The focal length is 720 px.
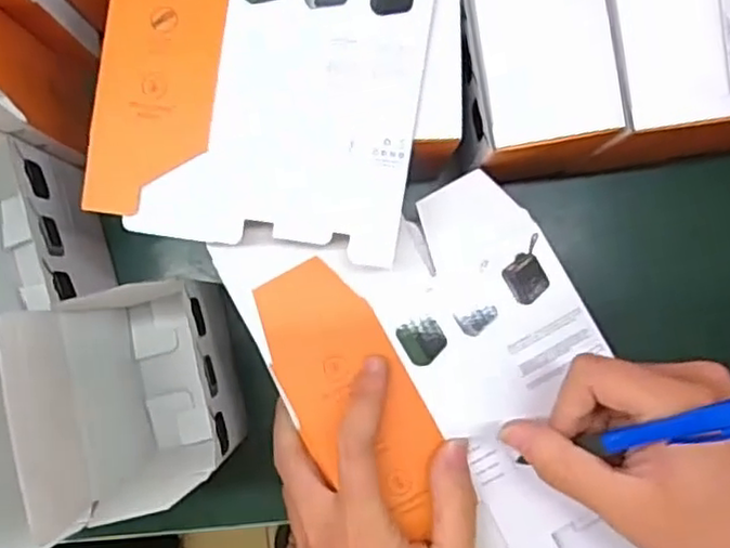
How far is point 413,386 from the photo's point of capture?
370 millimetres

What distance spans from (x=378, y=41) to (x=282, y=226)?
99 millimetres

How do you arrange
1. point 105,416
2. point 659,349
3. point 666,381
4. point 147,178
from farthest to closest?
point 659,349 → point 105,416 → point 147,178 → point 666,381

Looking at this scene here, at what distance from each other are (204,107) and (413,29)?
10.6 cm

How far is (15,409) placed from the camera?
0.914 feet

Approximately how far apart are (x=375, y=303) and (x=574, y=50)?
0.15 meters

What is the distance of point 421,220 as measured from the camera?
0.38 m

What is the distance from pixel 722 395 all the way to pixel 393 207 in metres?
0.16

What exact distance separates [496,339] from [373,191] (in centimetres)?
10.1

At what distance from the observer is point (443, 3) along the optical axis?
0.35m

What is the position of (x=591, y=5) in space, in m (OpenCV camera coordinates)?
(0.106, -0.126, 0.352)

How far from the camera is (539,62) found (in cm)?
35.2

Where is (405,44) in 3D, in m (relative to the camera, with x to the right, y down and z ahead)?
(0.019, -0.108, 0.347)

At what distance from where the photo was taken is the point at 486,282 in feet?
1.25

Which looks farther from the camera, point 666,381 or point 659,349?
point 659,349

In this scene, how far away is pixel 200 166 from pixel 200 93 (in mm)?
35

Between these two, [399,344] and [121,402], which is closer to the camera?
[399,344]

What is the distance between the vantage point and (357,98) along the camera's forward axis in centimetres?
34.6

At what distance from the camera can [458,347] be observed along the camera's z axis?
37.4 centimetres

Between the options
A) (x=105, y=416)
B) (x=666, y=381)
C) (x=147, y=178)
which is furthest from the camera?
(x=105, y=416)

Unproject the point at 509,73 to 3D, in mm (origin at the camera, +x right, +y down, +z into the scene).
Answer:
(68, -96, 352)

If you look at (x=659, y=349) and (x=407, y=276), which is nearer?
(x=407, y=276)

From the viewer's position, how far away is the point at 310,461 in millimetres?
363
